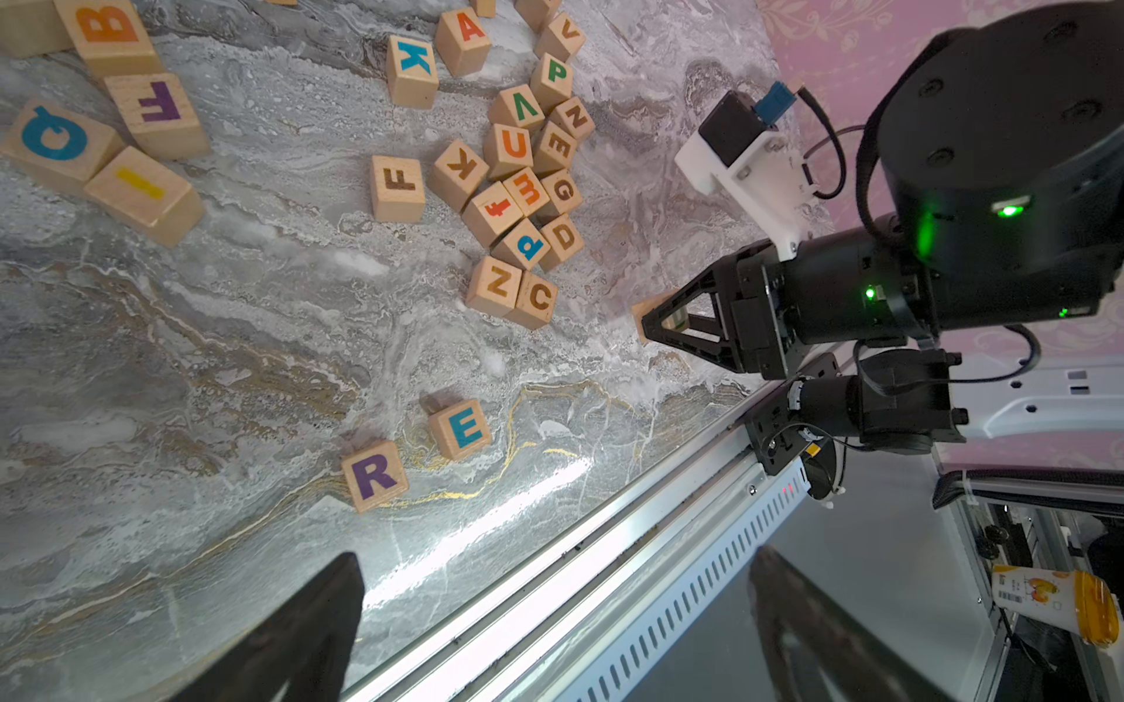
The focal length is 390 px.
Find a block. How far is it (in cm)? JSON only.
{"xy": [146, 196], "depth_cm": 19.6}
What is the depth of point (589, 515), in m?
0.323
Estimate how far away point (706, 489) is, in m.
0.392
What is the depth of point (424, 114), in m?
0.307
